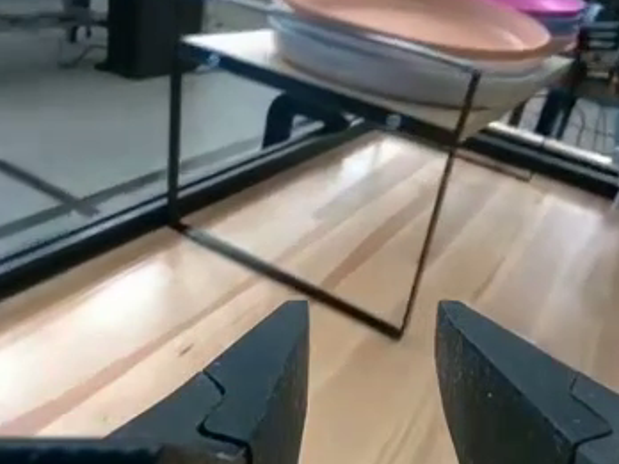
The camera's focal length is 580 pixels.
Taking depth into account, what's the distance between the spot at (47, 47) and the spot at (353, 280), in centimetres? 424.3cm
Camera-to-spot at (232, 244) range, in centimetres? 45.0cm
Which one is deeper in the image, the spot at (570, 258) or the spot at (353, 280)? The spot at (570, 258)
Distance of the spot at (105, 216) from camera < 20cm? Nope
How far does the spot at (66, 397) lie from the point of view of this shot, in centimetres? 29.3cm
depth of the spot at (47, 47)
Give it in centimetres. 401.7cm
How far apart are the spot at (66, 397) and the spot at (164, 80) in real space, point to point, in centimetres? 379.7cm
